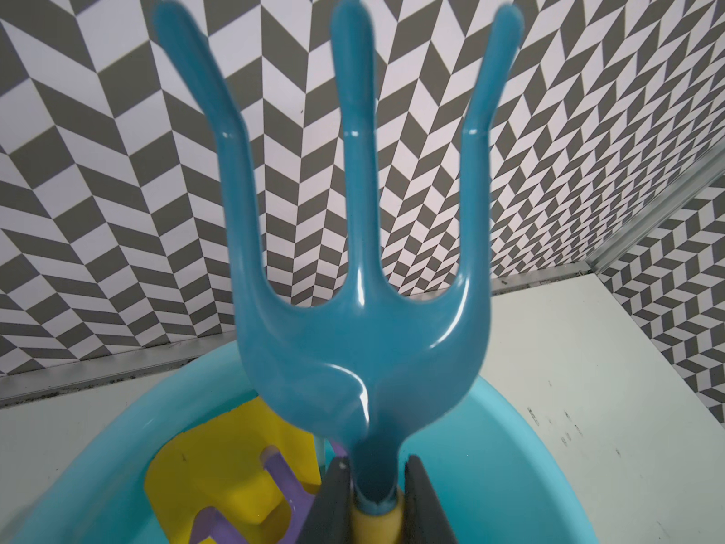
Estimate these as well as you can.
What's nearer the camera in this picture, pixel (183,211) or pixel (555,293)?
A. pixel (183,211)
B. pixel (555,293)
A
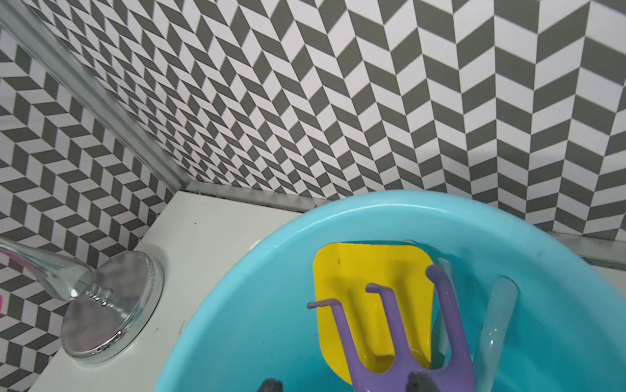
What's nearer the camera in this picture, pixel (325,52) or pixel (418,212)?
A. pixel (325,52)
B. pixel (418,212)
B
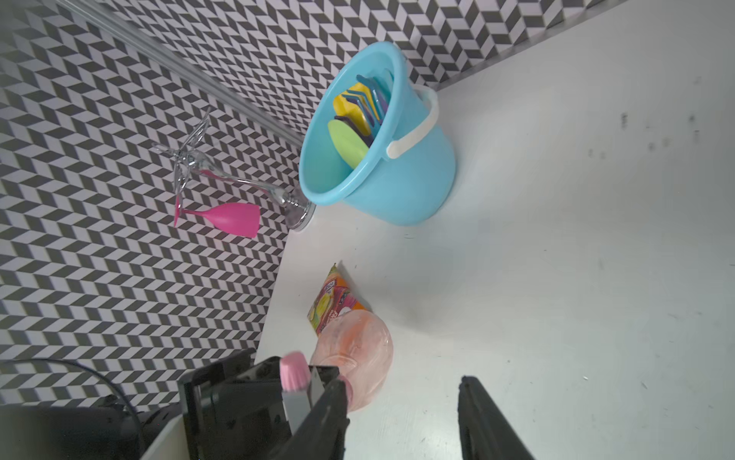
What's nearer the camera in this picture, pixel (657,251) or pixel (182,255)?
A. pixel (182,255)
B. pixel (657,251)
B
